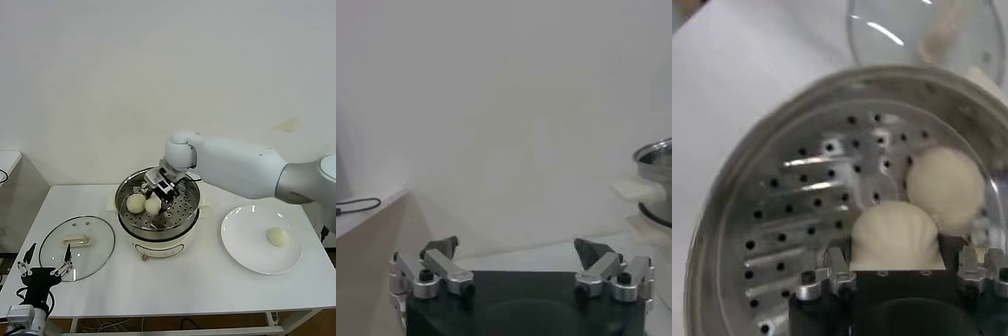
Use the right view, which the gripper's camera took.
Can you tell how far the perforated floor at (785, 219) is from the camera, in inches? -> 10.4 in
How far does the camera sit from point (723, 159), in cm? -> 40.1 cm
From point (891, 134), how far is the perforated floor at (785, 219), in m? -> 0.126 m
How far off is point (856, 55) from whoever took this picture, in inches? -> 17.8 in
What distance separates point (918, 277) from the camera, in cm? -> 15.4 cm
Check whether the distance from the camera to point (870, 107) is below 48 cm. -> Yes
